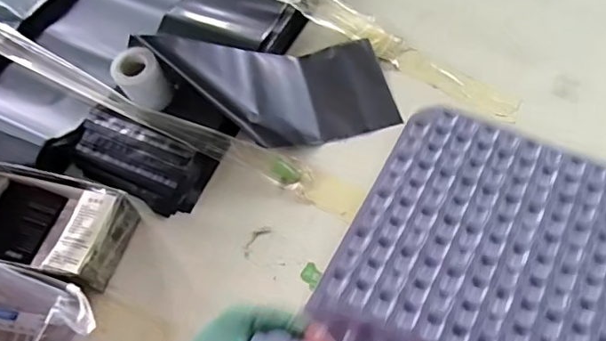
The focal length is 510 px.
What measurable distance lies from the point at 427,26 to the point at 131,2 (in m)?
0.421

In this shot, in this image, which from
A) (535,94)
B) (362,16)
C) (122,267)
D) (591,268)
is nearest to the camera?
(591,268)

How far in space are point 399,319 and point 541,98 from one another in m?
0.346

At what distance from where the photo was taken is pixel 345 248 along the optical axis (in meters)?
0.566

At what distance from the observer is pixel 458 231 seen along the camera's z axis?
558mm

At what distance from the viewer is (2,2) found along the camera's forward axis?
2.488ft

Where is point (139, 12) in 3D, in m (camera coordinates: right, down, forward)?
(-0.230, -0.223, 0.760)

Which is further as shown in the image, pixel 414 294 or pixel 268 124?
pixel 268 124

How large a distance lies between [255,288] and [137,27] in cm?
42.0

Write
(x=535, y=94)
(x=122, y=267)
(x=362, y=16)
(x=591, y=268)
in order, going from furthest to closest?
(x=362, y=16), (x=535, y=94), (x=122, y=267), (x=591, y=268)

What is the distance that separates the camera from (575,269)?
0.523m

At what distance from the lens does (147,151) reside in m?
0.636

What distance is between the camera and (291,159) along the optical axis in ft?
2.078

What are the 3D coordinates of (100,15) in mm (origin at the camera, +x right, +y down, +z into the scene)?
(-275, -211, 741)

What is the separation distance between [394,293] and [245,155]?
24.7 cm

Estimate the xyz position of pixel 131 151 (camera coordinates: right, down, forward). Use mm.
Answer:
(-204, -22, 637)

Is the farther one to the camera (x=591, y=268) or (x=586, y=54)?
(x=586, y=54)

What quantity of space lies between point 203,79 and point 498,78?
37.5 cm

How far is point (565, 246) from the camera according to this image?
0.536 meters

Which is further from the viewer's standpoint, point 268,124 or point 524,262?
point 268,124

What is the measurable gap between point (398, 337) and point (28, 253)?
16.33 inches

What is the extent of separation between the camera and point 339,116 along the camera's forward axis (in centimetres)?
65.6

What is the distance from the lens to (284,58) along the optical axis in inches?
27.11
